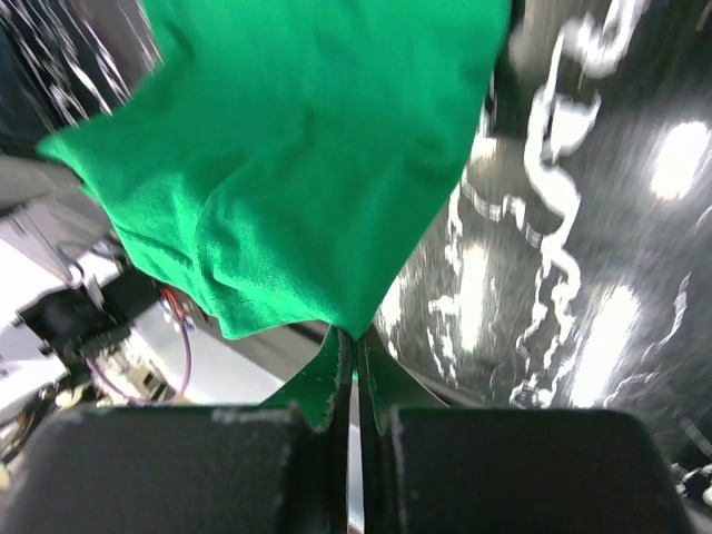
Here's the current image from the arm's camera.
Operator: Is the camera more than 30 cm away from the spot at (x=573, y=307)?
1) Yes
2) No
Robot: 2
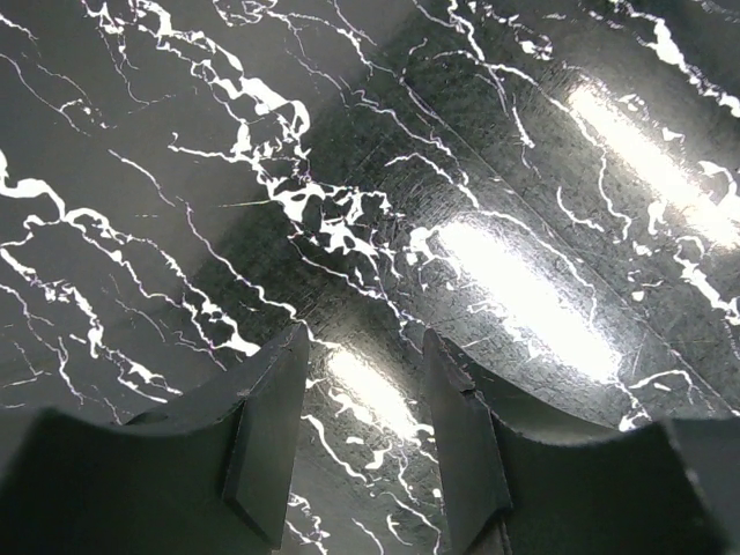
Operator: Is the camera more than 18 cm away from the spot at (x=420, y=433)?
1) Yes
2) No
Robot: 1
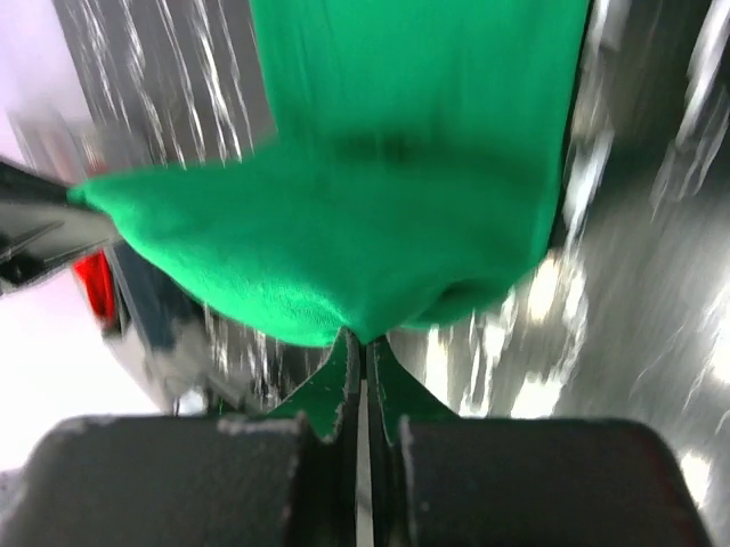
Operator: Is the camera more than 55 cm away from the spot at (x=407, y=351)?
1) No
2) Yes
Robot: 1
